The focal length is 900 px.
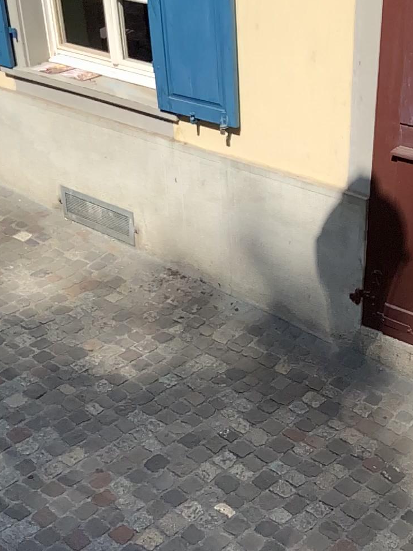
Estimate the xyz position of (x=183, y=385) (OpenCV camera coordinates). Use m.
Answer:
(-0.12, 0.55, 4.48)

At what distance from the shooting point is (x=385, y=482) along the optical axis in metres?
3.87

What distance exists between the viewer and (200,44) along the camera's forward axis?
454 centimetres

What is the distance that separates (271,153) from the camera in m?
4.55

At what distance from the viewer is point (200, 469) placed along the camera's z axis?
13.0ft

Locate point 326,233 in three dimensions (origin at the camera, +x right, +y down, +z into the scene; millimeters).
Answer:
(598, -206, 4470)

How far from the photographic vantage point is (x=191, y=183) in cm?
504

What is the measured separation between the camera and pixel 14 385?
4479 millimetres

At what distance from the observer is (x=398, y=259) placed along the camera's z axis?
4245mm

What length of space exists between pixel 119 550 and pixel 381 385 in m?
1.63

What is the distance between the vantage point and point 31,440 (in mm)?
4128

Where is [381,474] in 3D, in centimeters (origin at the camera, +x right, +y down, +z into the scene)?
(78, 89, 392)

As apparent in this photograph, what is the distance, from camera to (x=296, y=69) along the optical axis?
4.23 m
